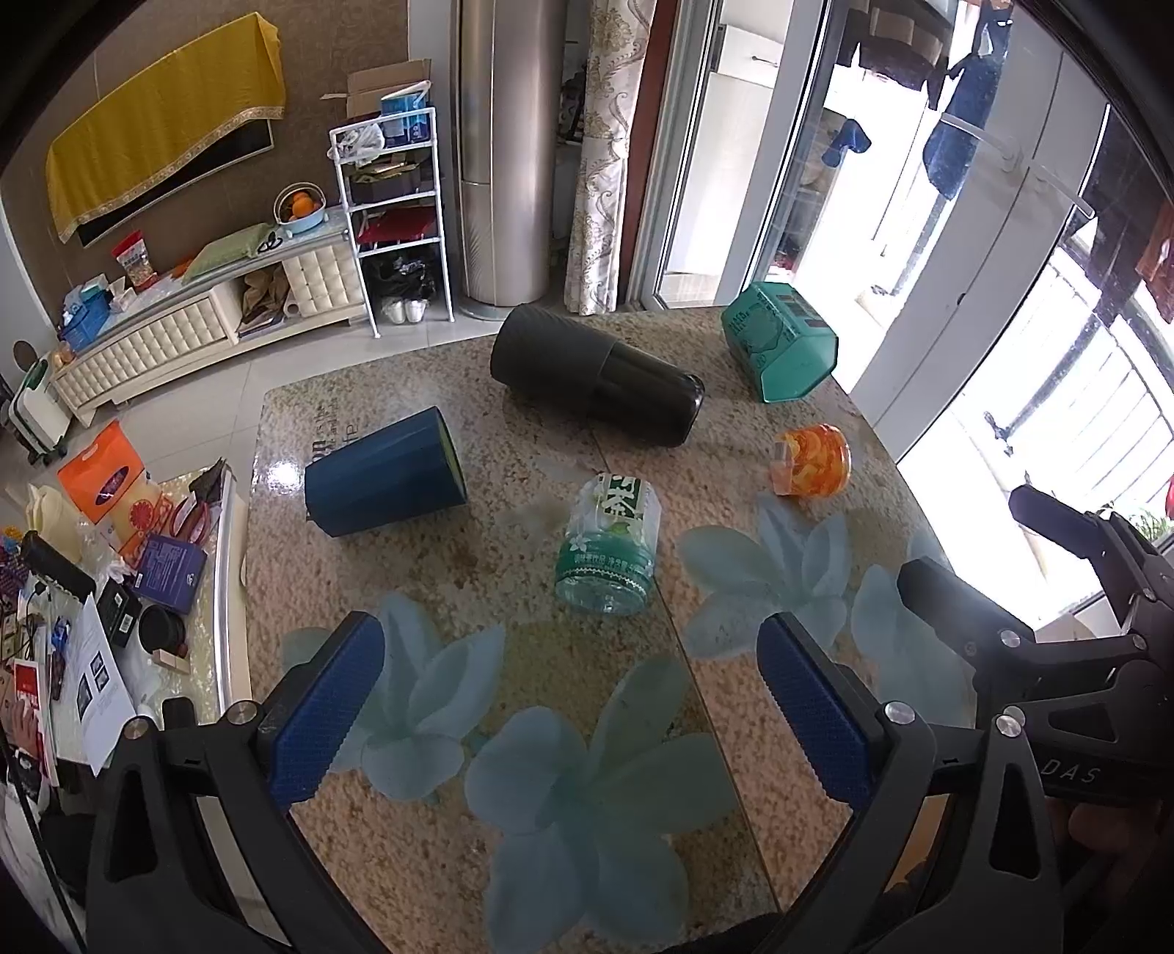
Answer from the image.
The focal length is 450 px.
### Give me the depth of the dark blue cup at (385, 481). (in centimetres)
29.5cm.

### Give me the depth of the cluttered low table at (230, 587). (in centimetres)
62.1cm.

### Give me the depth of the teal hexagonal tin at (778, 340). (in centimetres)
38.3cm.

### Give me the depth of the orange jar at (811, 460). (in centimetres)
34.1cm.

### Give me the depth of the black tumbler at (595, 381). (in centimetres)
35.5cm.

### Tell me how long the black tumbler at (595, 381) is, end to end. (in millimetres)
It comes to about 180mm.

